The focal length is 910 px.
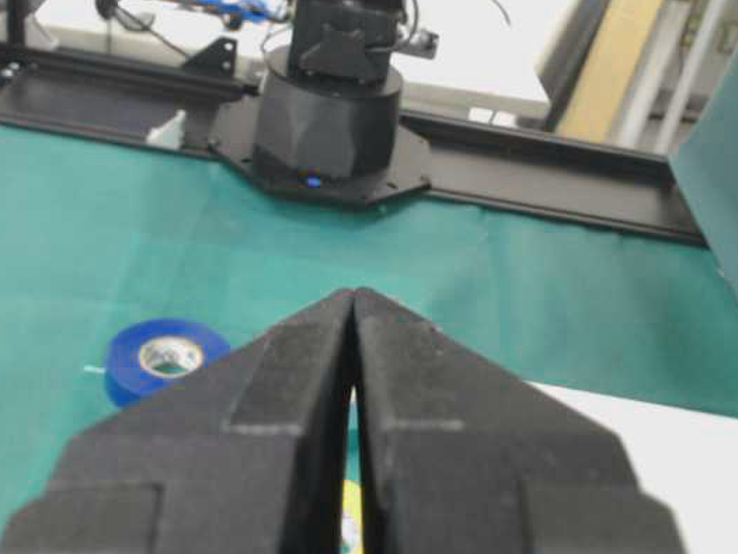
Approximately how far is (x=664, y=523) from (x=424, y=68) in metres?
1.187

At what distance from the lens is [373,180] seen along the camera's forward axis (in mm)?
805

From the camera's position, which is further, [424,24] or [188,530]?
[424,24]

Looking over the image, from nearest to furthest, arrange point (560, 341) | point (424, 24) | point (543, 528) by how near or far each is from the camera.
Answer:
point (543, 528) → point (560, 341) → point (424, 24)

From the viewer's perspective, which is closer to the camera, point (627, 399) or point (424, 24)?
point (627, 399)

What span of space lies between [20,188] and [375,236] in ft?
0.930

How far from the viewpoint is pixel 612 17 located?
2486mm

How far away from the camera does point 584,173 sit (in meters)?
0.951

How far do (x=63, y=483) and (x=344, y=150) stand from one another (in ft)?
2.326

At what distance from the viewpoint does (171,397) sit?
0.341 feet

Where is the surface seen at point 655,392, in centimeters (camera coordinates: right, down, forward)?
(20.6, 8.3, 65.6)

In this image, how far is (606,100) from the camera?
260.6cm

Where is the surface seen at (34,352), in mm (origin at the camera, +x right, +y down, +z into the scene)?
(-205, 46, 556)

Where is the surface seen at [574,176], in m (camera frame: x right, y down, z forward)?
(0.211, -0.104, 0.942)

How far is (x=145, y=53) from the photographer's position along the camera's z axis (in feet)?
3.421

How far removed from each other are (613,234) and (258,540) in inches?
31.99

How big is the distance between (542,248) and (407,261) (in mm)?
138

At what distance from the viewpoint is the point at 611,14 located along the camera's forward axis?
2483 millimetres

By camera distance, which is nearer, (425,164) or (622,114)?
(425,164)

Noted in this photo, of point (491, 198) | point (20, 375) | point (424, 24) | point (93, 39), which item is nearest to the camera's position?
point (20, 375)

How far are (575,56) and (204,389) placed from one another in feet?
8.457

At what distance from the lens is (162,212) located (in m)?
0.720

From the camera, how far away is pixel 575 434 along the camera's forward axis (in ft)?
0.309
